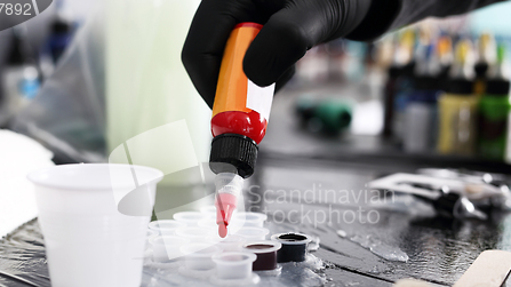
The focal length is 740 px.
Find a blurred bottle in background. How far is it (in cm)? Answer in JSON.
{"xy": [458, 105], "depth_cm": 71.1}
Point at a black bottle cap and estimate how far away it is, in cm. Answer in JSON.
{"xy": [233, 154], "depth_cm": 35.5}
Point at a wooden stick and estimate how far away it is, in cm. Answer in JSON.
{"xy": [482, 279], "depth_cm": 35.1}
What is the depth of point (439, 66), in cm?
83.1
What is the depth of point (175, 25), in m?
0.490
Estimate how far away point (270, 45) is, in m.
0.363
